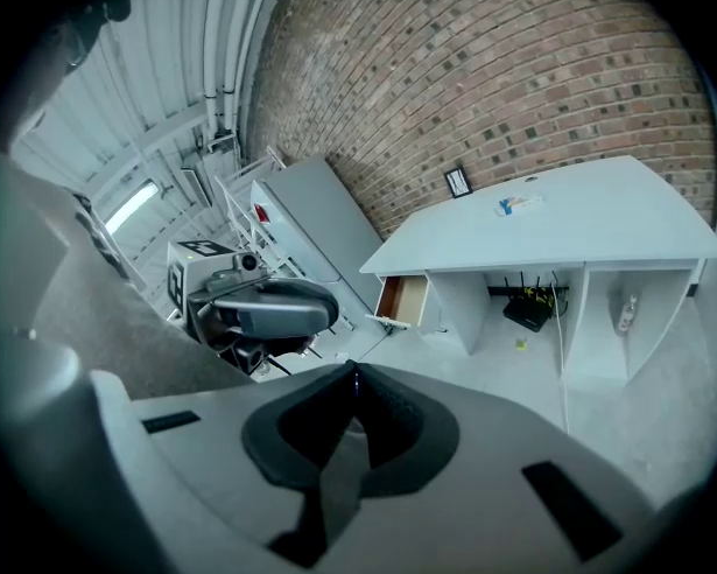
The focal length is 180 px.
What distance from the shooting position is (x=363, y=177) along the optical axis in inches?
45.35

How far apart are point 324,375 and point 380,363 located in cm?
136.0

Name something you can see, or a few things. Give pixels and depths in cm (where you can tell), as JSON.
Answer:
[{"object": "desk", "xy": [595, 214]}, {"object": "open drawer", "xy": [403, 298], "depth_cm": 92.5}]

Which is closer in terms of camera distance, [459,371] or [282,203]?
[459,371]

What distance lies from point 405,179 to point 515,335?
3.758ft

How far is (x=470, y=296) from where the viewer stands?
87.6cm

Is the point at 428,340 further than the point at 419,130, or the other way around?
the point at 428,340

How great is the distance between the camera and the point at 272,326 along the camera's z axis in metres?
0.132

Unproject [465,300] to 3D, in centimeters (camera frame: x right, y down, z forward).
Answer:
(56.3, 7.5, 84.3)

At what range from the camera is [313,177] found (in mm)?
1100

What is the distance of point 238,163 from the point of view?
188.2 cm

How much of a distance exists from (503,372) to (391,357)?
0.775 m

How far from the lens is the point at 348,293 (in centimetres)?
126.9

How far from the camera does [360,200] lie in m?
1.342

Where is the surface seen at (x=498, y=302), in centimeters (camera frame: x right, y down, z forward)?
(94.6, 11.6, 100.9)

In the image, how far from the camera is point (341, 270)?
1.234 metres

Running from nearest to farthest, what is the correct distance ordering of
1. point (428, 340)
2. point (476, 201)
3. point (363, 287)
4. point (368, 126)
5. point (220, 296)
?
point (220, 296), point (476, 201), point (368, 126), point (428, 340), point (363, 287)

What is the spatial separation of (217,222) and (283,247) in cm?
379.0
